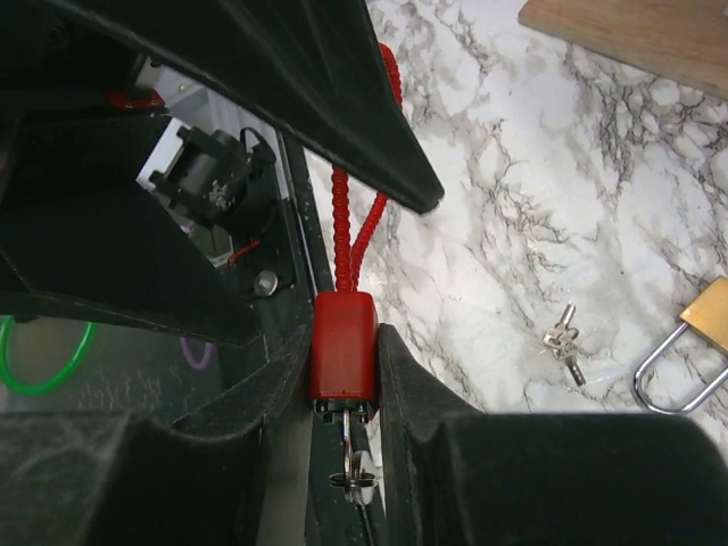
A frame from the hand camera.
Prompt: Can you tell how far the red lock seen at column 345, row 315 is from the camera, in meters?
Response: Somewhere near 0.123 m.

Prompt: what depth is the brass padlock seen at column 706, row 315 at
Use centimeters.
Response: Around 33.5 cm.

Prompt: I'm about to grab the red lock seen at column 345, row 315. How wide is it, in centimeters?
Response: It measures about 1.7 cm.

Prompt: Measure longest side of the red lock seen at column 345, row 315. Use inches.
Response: close to 1.2 in

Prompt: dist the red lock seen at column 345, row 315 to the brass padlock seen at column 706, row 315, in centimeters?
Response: The distance is about 33.9 cm.

